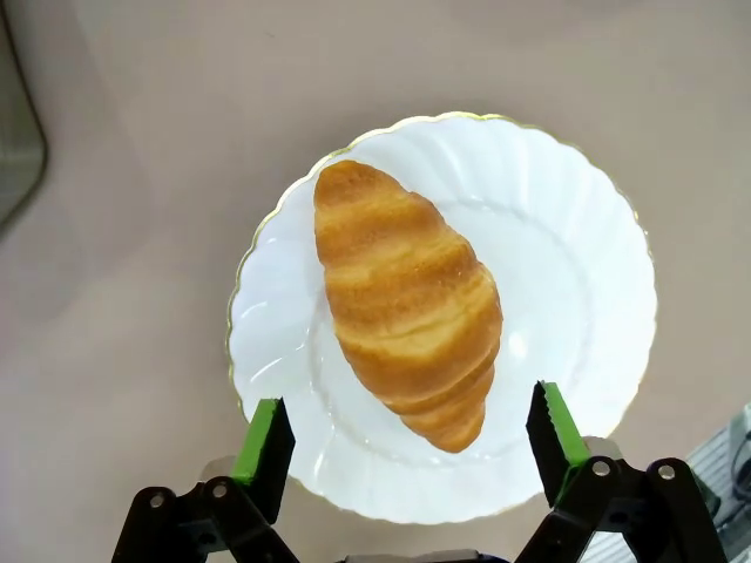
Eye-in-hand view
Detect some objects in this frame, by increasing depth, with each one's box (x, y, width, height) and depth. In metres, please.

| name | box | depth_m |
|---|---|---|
| golden brown croissant | [314, 161, 188, 292] | 0.155 |
| white scalloped plate | [228, 113, 429, 411] | 0.197 |

